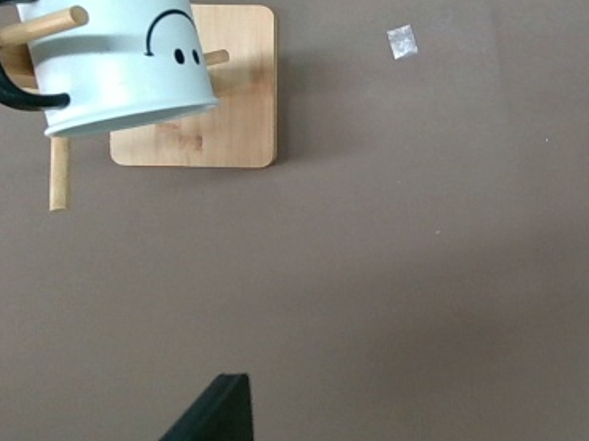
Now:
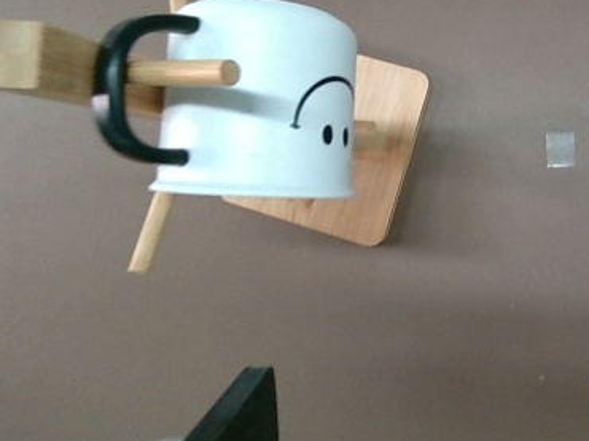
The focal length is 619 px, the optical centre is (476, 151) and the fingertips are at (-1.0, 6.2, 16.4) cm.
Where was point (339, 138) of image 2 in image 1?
[190, 58]
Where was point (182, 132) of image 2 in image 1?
[57, 81]
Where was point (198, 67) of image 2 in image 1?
[51, 19]
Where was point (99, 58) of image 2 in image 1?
out of view
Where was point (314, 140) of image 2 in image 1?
[169, 63]
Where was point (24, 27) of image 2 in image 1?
out of view
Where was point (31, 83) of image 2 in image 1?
out of view
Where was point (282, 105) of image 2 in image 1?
[133, 40]
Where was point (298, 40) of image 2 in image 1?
out of view
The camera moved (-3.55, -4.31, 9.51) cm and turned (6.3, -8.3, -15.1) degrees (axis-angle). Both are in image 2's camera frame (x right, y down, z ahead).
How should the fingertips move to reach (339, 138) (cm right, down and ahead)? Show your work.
Match in image 1: (190, 58)
Lens distortion: small
Without the rotation = (190, 58) rotated by (-6.3, 8.3, 15.1) degrees = (318, 74)
Shift in y = 74 - 138 = -64 px
Pixels from centre = 74 - 151 = -77 px
Depth = (focal length · move down - pixels from centre · move ahead) / shift = (619 · (-4.31) - (-77) · 9.51) / (-64) = (-2667.89 - (-732.27)) / (-64) = -1935.62 / (-64) = 30.2 cm
Right of the camera = (x - centre x) · depth / focal length = (339 - 476) · 30.2 / 619 = -6.7 cm
Down from the camera = (y - centre y) · depth / focal length = (138 - 151) · 30.2 / 619 = -0.6 cm
From the fingertips = (right, down, depth) - fingertips = (-6.7, -0.6, 30.2) - (-1.0, 6.2, 16.4) = (-5.7, -6.8, 13.8) cm
Would closing now pinch that exact spot? no
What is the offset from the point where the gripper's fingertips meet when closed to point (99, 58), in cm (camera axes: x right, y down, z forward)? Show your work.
Match in image 1: out of view, so can't triangulate
Depth ≈ 24.3 cm
Right of the camera ≈ -15.0 cm
Down from the camera ≈ -3.7 cm
From the fingertips = (right, down, depth) - fingertips = (-15.0, -3.7, 24.3) - (-1.0, 6.2, 16.4) = (-14.0, -9.9, 7.9) cm
Would closing now pinch that exact spot? no
